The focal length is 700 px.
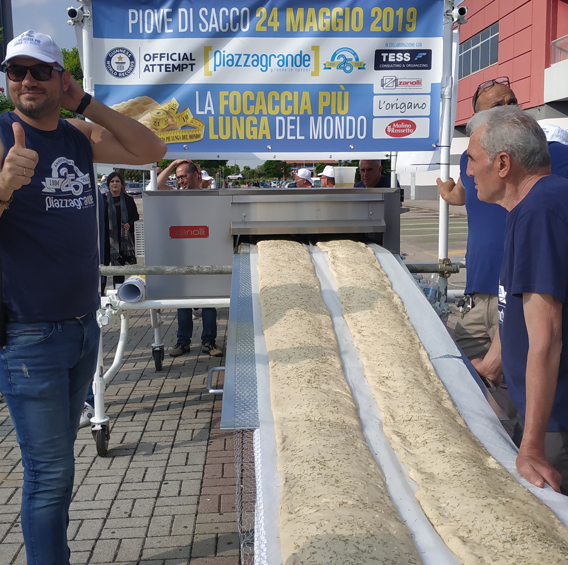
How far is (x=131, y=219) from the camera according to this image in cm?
818

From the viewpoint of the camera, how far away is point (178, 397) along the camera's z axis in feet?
20.4

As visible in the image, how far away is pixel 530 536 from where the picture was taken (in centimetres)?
198

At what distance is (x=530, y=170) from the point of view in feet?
8.13

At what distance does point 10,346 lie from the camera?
252 cm

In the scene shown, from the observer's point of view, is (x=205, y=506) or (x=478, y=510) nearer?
(x=478, y=510)

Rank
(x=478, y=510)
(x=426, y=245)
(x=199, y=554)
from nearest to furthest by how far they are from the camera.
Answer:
1. (x=478, y=510)
2. (x=199, y=554)
3. (x=426, y=245)

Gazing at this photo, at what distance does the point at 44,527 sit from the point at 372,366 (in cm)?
160

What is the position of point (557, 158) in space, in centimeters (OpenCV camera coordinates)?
(139, -63, 353)

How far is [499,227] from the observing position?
405 cm

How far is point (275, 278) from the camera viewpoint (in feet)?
13.5

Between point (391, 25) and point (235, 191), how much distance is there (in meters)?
1.68

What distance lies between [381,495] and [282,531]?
38 cm

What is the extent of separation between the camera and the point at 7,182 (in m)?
2.21

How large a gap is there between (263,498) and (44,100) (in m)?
1.63

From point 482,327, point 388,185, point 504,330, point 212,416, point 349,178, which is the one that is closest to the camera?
point 504,330

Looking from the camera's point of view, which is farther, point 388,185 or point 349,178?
point 349,178

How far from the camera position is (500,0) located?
37.9m

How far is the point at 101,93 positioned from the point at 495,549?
4.25m

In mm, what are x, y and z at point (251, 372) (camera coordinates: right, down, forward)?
(-151, 417, 3198)

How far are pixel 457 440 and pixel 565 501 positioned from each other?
0.50 meters

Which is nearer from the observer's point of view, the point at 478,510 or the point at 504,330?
the point at 478,510

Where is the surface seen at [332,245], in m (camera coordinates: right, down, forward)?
(0.33, -0.25, 4.71)
